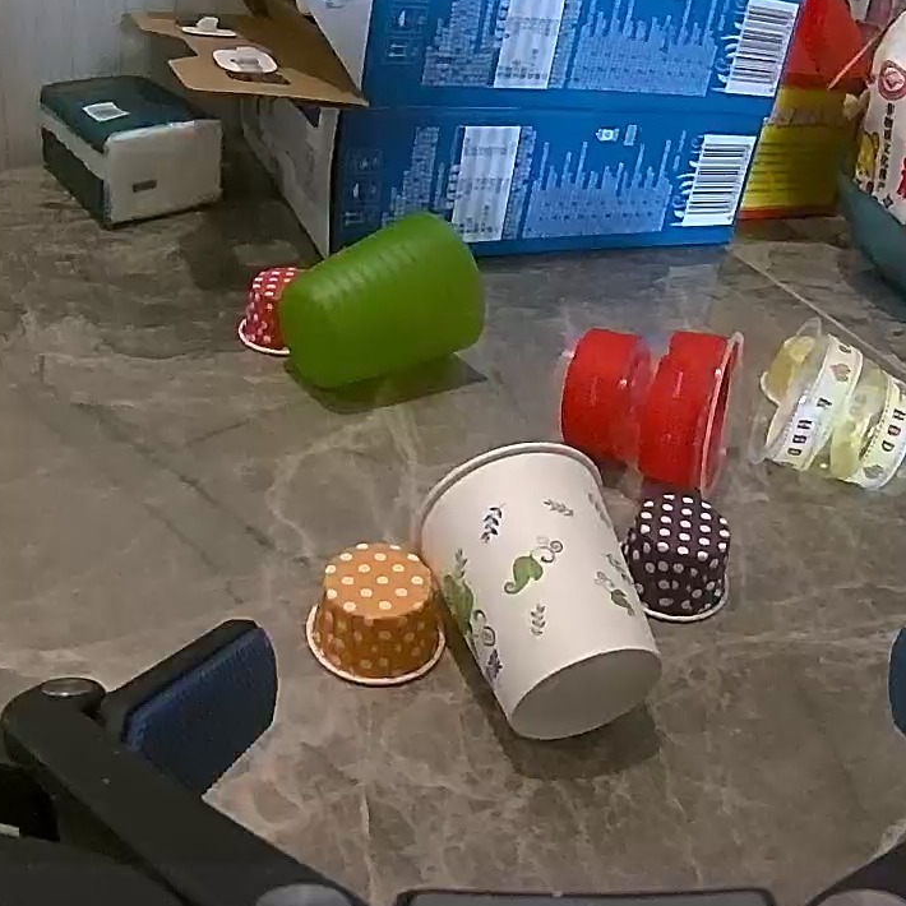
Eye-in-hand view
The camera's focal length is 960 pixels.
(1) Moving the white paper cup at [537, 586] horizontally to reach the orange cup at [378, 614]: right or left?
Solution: Left.
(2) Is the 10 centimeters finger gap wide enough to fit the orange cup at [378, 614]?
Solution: Yep.
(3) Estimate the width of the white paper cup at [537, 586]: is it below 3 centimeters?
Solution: Nope.
